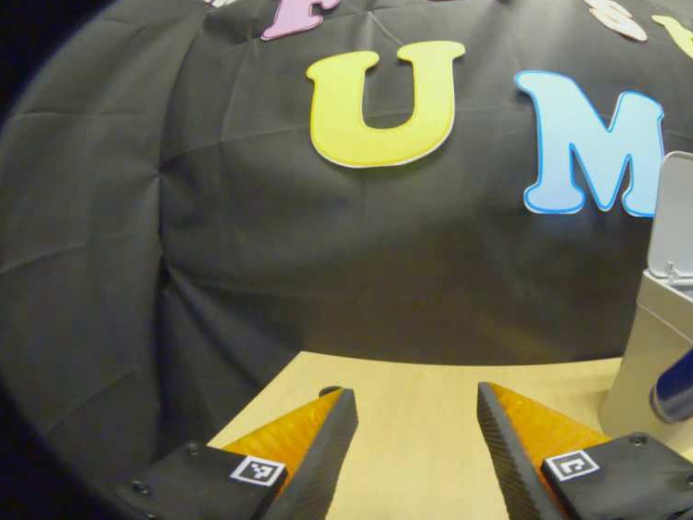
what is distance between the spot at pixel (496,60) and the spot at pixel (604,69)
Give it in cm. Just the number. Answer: 28.4
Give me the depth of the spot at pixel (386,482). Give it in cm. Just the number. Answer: 30.1
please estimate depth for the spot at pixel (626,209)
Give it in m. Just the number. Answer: 0.380
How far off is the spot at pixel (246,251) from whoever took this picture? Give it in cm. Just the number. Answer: 68.7
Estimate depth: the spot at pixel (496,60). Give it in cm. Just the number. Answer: 43.8
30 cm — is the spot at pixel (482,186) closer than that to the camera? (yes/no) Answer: no
